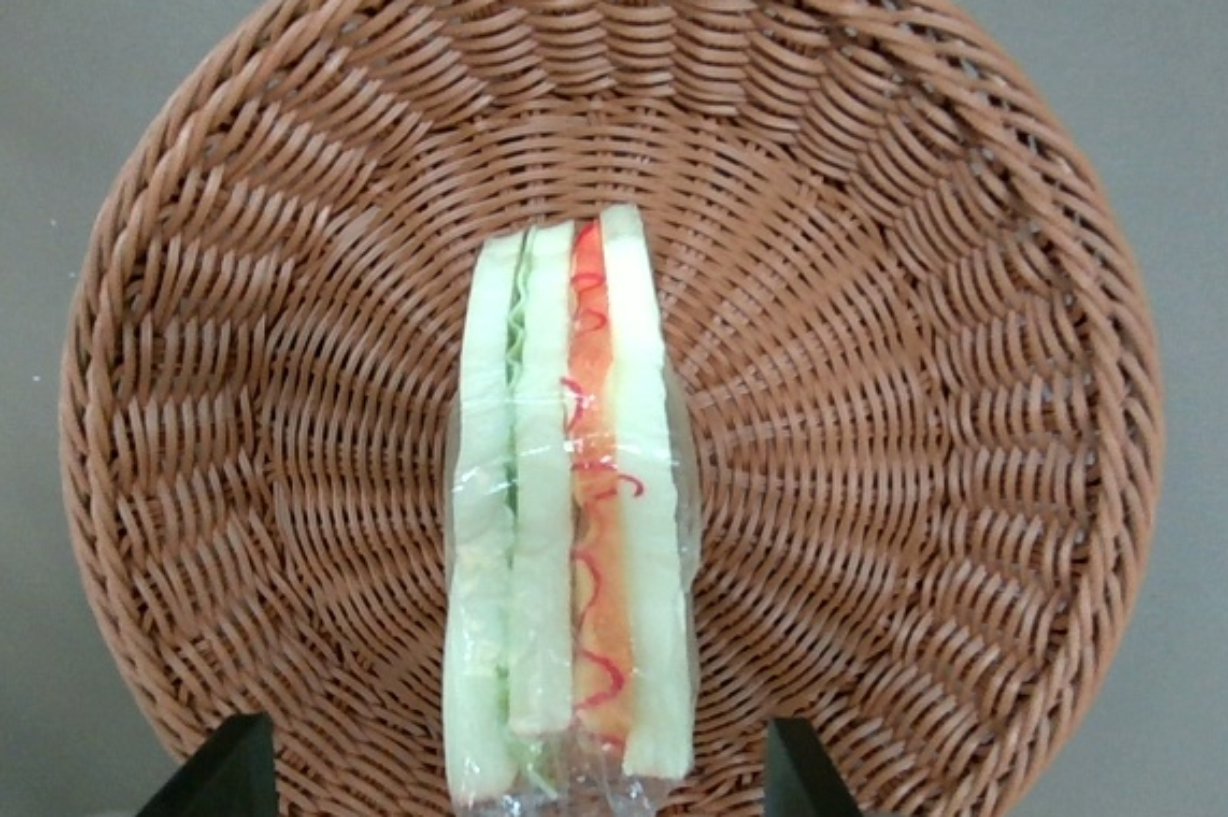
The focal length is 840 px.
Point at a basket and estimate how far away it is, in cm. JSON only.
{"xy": [910, 327], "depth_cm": 24.8}
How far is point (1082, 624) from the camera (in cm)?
21.3
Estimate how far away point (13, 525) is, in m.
0.295
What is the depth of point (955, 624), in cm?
24.9
